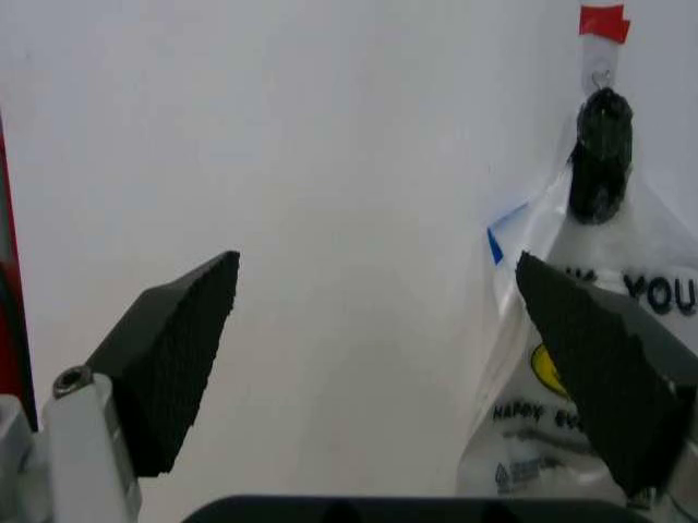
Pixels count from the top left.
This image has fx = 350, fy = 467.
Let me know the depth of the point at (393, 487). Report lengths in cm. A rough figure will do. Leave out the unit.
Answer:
53
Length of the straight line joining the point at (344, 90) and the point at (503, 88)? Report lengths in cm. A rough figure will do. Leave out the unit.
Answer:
20
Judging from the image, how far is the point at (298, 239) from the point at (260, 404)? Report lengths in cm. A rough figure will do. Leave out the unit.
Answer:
20
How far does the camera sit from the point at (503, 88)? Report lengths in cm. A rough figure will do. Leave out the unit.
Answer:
45
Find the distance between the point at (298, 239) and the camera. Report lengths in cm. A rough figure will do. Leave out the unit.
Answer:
49
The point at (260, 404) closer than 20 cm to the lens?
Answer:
no
